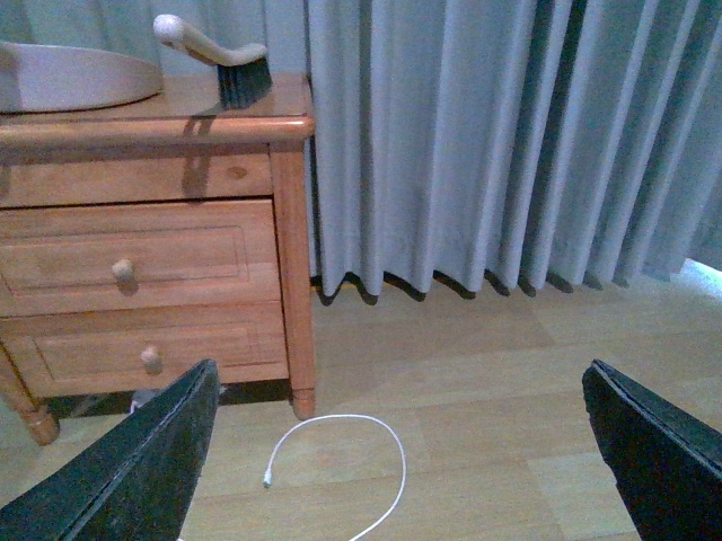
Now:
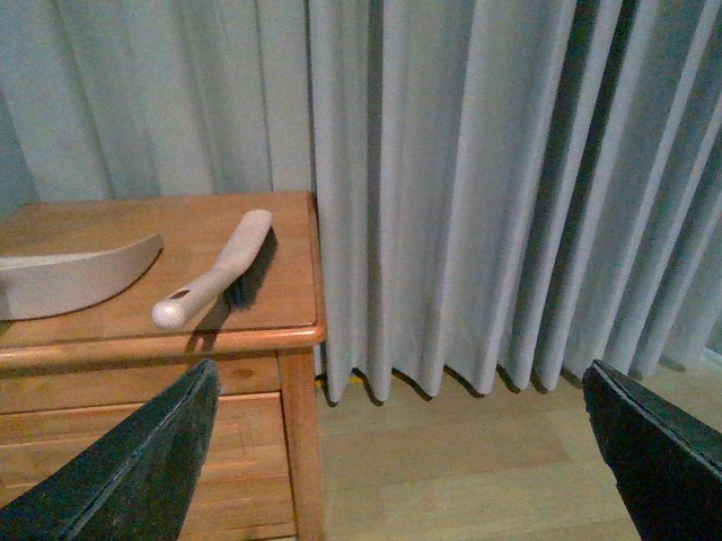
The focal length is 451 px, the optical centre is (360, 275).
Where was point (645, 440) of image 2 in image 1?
on the gripper
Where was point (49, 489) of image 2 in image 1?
on the gripper
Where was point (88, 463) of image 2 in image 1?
on the gripper
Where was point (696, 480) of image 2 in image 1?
on the gripper
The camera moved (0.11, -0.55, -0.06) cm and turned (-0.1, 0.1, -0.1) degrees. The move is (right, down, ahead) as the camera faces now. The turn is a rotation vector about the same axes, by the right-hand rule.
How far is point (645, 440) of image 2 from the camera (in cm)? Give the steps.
In image 1: it moves with the camera, so can't triangulate
Depth by eye ~ 8.0 cm
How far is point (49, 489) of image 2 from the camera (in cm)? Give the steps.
In image 1: it moves with the camera, so can't triangulate
Depth by eye ~ 6.4 cm
